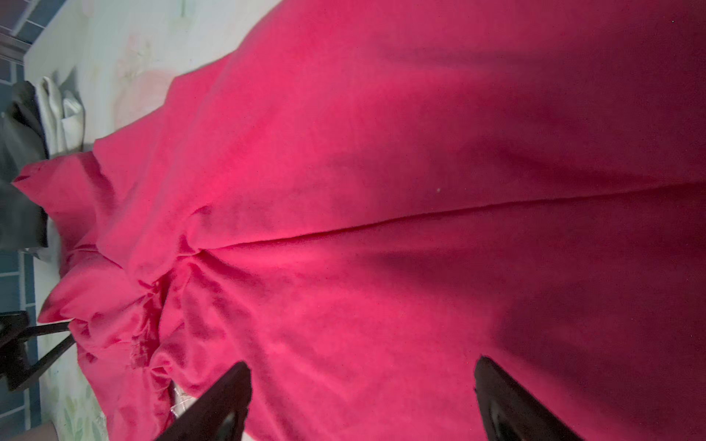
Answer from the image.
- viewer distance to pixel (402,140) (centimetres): 11.7
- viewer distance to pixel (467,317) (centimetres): 10.9
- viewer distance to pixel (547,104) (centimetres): 9.2
